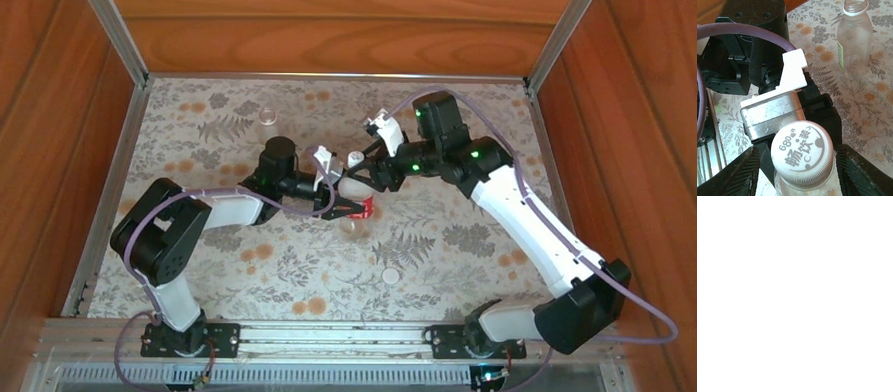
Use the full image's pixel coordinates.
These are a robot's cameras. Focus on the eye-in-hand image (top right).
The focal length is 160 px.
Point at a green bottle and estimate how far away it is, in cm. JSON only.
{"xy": [854, 40], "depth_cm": 31.0}
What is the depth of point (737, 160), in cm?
7.2
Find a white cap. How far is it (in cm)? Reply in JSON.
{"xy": [802, 152], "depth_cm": 7.1}
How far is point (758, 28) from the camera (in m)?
0.12
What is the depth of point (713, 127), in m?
0.47
